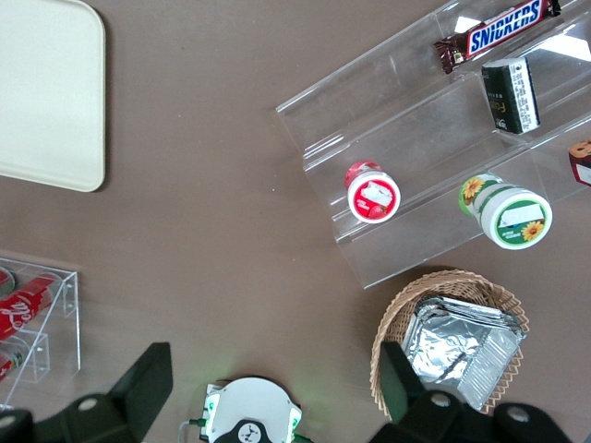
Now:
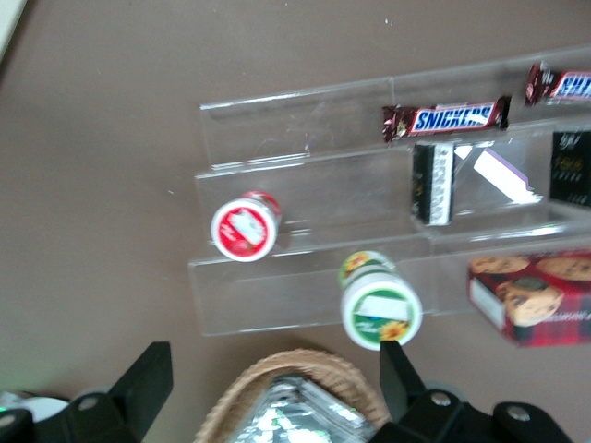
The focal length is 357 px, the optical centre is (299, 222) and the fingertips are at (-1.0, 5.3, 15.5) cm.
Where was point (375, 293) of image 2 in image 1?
[509, 207]
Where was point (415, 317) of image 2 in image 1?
[548, 213]
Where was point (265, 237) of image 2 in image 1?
[393, 197]
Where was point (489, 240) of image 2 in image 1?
[583, 124]
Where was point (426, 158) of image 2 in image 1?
[502, 79]
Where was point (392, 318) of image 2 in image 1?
[530, 220]
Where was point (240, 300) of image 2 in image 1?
[384, 252]
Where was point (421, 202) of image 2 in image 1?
[508, 117]
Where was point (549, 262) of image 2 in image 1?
out of view
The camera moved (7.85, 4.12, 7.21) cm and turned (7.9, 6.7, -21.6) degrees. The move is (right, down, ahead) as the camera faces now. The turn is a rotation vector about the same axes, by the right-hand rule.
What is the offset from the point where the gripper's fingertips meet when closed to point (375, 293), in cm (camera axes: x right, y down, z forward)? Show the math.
In image 1: (509, 207)
Lens distortion: small
Corrected for the turn = (509, 207) rotated by (-7.9, -6.7, 21.6) degrees = (443, 323)
Parallax in x = 443 − 375 = 68 px
Pixels from centre = 443 − 299 = 144 px
Depth = (focal length × move right − pixels from centre × move ahead) / parallax = (357 × 7.85 − 144 × 7.21) / 68 = (2802.45 − 1038.24) / 68 = 1764.21 / 68 = 25.9 cm
Right of the camera = (x − centre x) × depth / focal length = (375 − 299) × 25.9 / 357 = 5.5 cm
Down from the camera = (y − centre y) × depth / focal length = (293 − 222) × 25.9 / 357 = 5.2 cm
From the fingertips = (right, down, depth) − fingertips = (5.5, 5.2, 25.9) − (-1.0, 5.3, 15.5) = (6.5, -0.1, 10.4) cm
Is that point where the fingertips would close? no
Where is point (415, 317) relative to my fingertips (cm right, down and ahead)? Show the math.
In image 1: (548, 213)
Lens distortion: small
Corrected for the turn = (548, 213) rotated by (-7.9, -6.7, 21.6) degrees = (474, 341)
Parallax in x = 474 − 415 = 59 px
Pixels from centre = 474 − 299 = 175 px
Depth = (focal length × move right − pixels from centre × move ahead) / parallax = (357 × 7.85 − 175 × 7.21) / 59 = (2802.45 − 1261.75) / 59 = 1540.7 / 59 = 26.1 cm
Right of the camera ≈ 8.5 cm
Down from the camera ≈ 7.1 cm
From the fingertips = (right, down, depth) − fingertips = (8.5, 7.1, 26.1) − (-1.0, 5.3, 15.5) = (9.5, 1.8, 10.6) cm
Is that point where the fingertips would close? no
